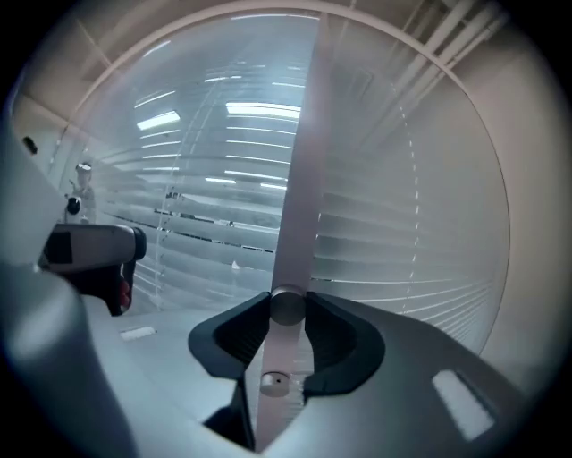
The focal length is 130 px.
What's the straight distance from the small round metal knob near <287, 306> over to the point at <254, 240>? Roughly is fine. Spell it out. Answer: nine centimetres
Find the depth of the small round metal knob near <287, 306>. Roughly is fine. Spell it out. Answer: ten centimetres
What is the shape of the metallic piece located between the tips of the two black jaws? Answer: The metallic piece is round.
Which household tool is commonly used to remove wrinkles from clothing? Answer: A clothes iron.
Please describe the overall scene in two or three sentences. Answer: A wide-angle view shows a pair of black gripper jaws on either side of a metallic knob, which is mounted on a pale upright bar. Behind it are glass-like panels showing horizontal slats and bright strips of light. Pale walls and a ceiling with pipe-like forms surround the panels, and the corners of the image are dark.
How far does the camera sit from the point at <199, 256>? Roughly is fine. Spell it out. Answer: seventeen centimetres
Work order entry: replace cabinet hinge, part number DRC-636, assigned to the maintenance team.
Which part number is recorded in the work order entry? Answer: The part number recorded is DRC-636.
Range to the point at <286, 138>? Roughly is fine. Spell it out. Answer: eighteen centimetres
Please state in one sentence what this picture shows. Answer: The picture shows a gripper with black jaws reaching towards a metallic fitting on a pale upright bar, in front of glass-like panels.
